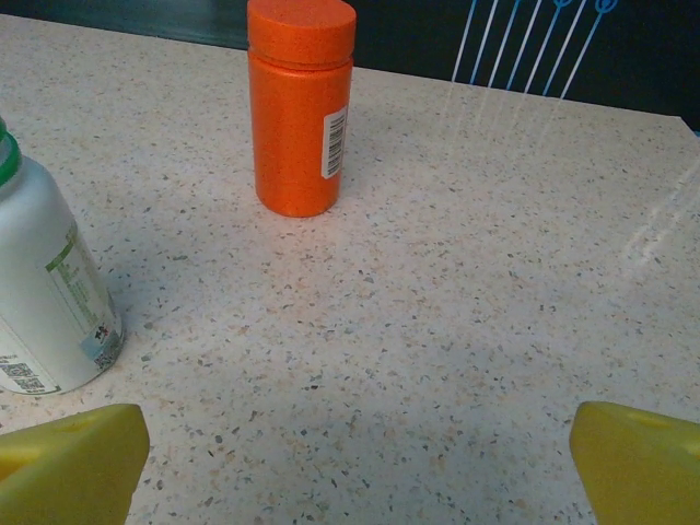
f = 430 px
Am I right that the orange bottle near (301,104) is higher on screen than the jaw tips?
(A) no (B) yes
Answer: B
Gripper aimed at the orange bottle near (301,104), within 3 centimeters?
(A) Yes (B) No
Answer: B
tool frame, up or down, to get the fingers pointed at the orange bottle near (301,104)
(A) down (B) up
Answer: B
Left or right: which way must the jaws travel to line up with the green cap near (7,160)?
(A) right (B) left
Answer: B
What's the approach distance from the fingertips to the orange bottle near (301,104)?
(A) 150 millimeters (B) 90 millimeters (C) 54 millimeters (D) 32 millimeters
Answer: A
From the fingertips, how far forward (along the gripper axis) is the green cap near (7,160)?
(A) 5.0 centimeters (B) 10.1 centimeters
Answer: A
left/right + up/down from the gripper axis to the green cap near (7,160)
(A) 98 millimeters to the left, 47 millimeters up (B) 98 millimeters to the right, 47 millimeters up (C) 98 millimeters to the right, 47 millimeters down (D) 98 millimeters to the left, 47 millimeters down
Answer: A
